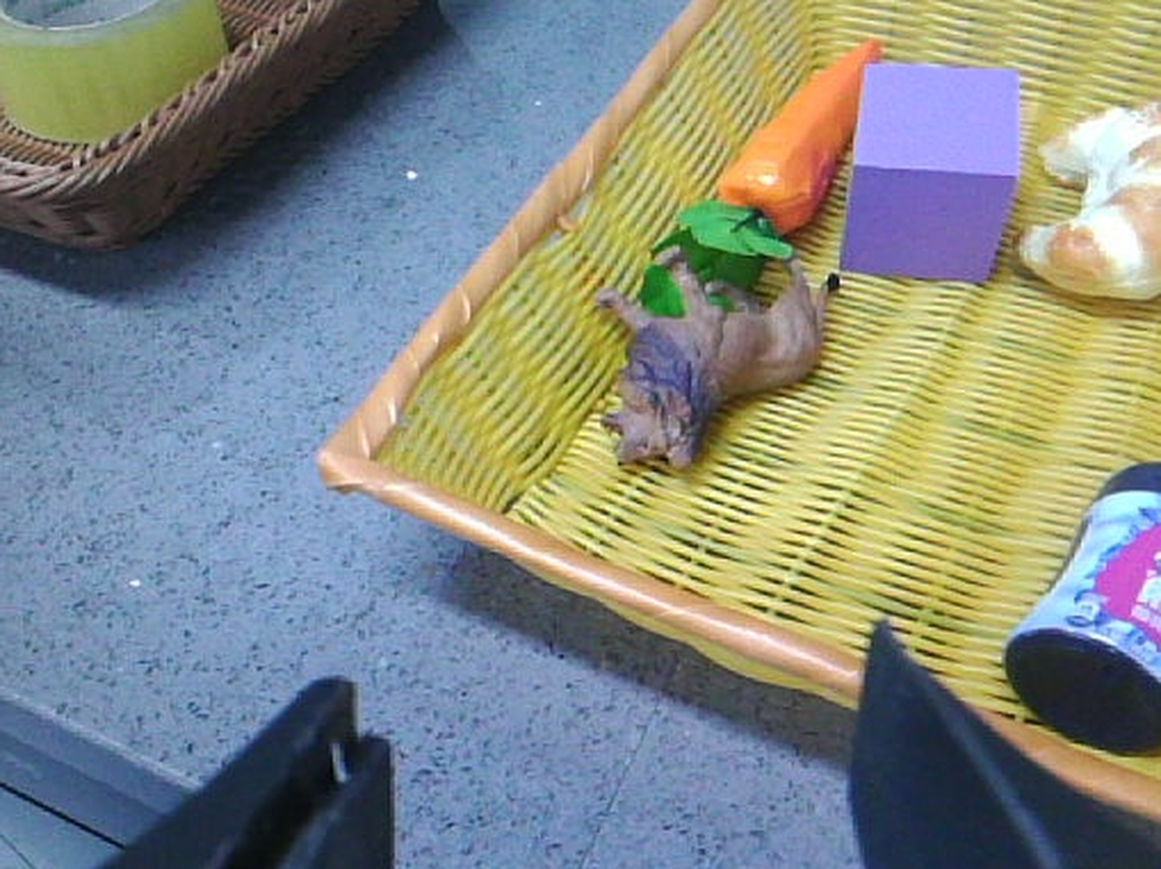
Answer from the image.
Which side of the purple cube at <936, 144> needs a block so the tape at <94, 60> can't slide sideways into it, left or right, from the camera's view? Answer: left
If the image were rotated 180 degrees in its own plane, which side of the purple cube at <936, 144> would the tape at <94, 60> be on, left or right? Answer: right
